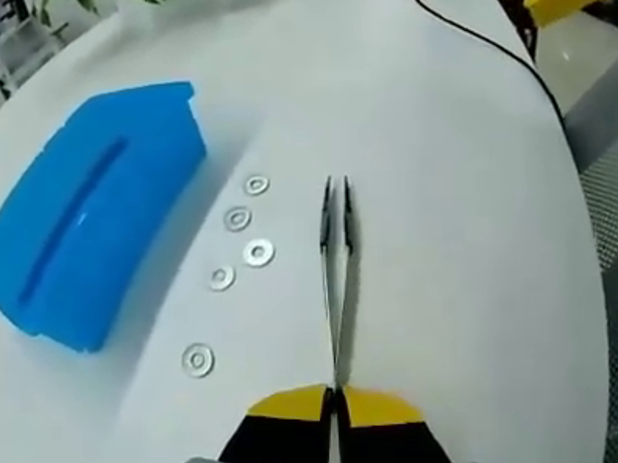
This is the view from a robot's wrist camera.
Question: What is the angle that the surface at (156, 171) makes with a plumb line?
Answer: Around 4°

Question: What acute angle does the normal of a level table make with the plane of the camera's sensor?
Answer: Around 55°

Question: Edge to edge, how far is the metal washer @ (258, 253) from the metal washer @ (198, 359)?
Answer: Around 5 centimeters

